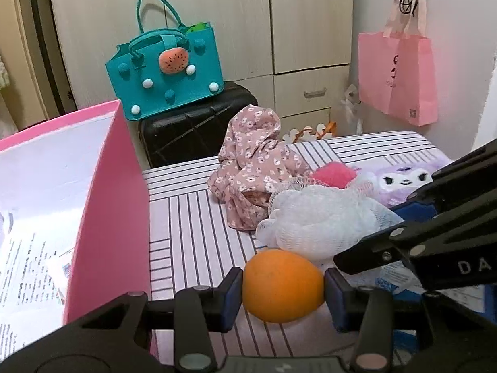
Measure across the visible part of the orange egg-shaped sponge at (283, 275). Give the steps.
Actual size ≈ 3.7 cm
Endpoints: (282, 323), (284, 250)
Apparent size = √((284 - 282)² + (323 - 250)²) = 73 px
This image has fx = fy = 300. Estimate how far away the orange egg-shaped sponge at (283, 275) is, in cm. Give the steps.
Depth = focal length × actual size / apparent size = 300 × 3.7 / 73 = 15.2 cm
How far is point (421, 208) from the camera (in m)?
0.18
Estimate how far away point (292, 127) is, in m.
1.24
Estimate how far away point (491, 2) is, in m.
0.46
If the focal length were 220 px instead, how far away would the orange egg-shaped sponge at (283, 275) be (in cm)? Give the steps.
Depth = focal length × actual size / apparent size = 220 × 3.7 / 73 = 11.2 cm
